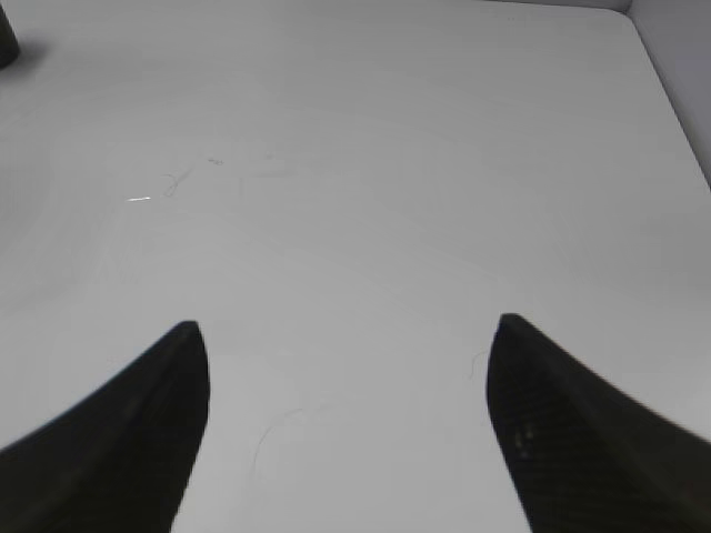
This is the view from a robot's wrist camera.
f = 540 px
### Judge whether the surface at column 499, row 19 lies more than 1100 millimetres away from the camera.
no

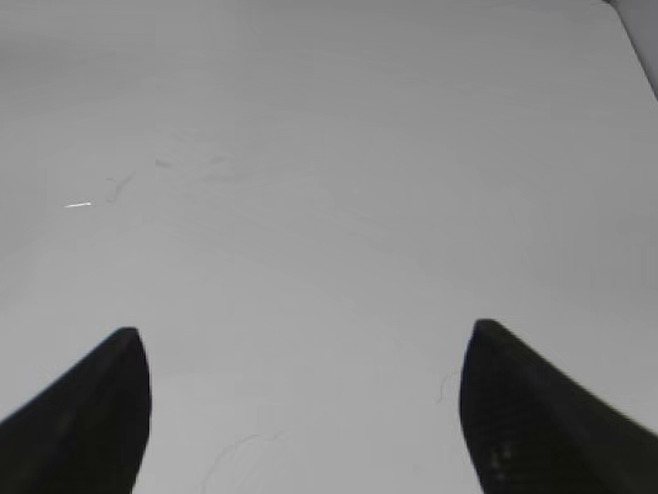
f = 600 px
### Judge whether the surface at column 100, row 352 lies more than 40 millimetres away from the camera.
yes

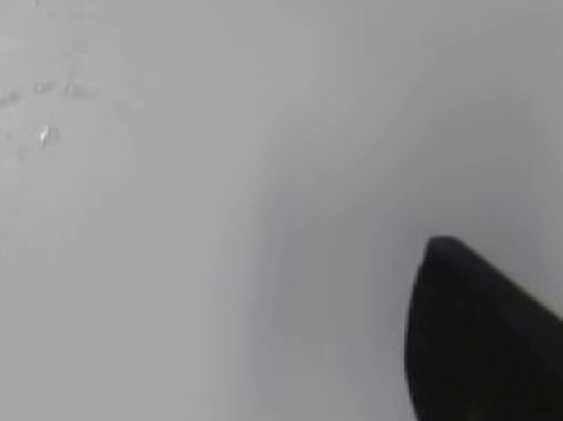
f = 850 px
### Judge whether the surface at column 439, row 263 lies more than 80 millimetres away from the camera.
yes

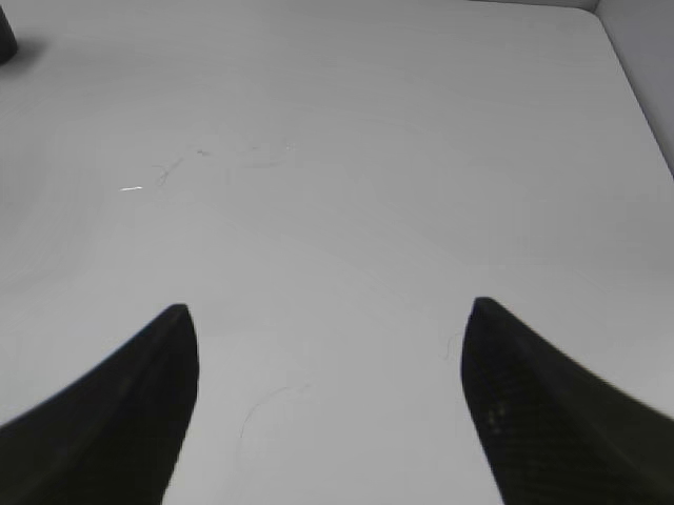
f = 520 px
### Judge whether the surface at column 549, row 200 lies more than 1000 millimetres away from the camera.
no

